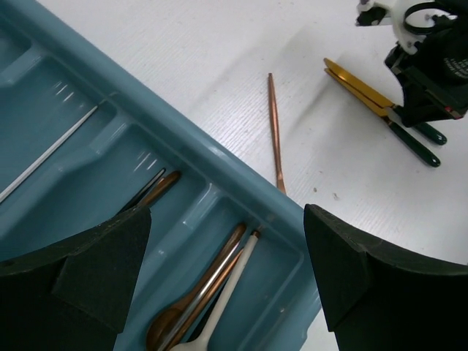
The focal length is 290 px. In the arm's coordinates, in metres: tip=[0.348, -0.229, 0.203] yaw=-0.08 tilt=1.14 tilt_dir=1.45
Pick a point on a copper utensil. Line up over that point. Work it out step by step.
Copper utensil: at (272, 95)
Where the gripper would land: (218, 233)
Error right in the picture: about 0.068 m
Error up in the picture: about 0.176 m
Picture right, in the arm's axes = (cos(yaw), sin(yaw)) = (cos(-0.08), sin(-0.08)) = (0.997, -0.080)
Picture up, in the arm's axes = (-sin(yaw), cos(yaw)) = (0.080, 0.997)
Move = error right * picture right + error up * picture up = 0.068 * (0.997, -0.080) + 0.176 * (0.080, 0.997) = (0.082, 0.170) m
Goal = tip + move = (0.348, -0.229) + (0.082, 0.170) = (0.430, -0.059) m
Distance to move = sqrt(0.082^2 + 0.170^2) = 0.189 m
Lined up already (within 0.02 m)? 0.189 >= 0.02, so no
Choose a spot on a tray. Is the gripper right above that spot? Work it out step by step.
Tray: at (55, 76)
Where the gripper would land: (218, 233)
Error right in the picture: about -0.183 m
Error up in the picture: about 0.170 m
Picture right, in the arm's axes = (cos(yaw), sin(yaw)) = (cos(-0.08), sin(-0.08)) = (0.997, -0.080)
Picture up, in the arm's axes = (-sin(yaw), cos(yaw)) = (0.080, 0.997)
Move = error right * picture right + error up * picture up = -0.183 * (0.997, -0.080) + 0.170 * (0.080, 0.997) = (-0.169, 0.184) m
Goal = tip + move = (0.348, -0.229) + (-0.169, 0.184) = (0.179, -0.045) m
Distance to move = sqrt((-0.169)^2 + 0.184^2) = 0.250 m
Lined up (within 0.02 m)? 0.250 >= 0.02, so no
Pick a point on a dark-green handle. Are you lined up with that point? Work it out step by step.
Dark-green handle: at (413, 144)
Where the gripper would land: (218, 233)
Error right in the picture: about 0.256 m
Error up in the picture: about 0.116 m
Picture right, in the arm's axes = (cos(yaw), sin(yaw)) = (cos(-0.08), sin(-0.08)) = (0.997, -0.080)
Picture up, in the arm's axes = (-sin(yaw), cos(yaw)) = (0.080, 0.997)
Move = error right * picture right + error up * picture up = 0.256 * (0.997, -0.080) + 0.116 * (0.080, 0.997) = (0.265, 0.095) m
Goal = tip + move = (0.348, -0.229) + (0.265, 0.095) = (0.613, -0.134) m
Distance to move = sqrt(0.265^2 + 0.095^2) = 0.282 m
Lined up (within 0.02 m)? 0.282 >= 0.02, so no
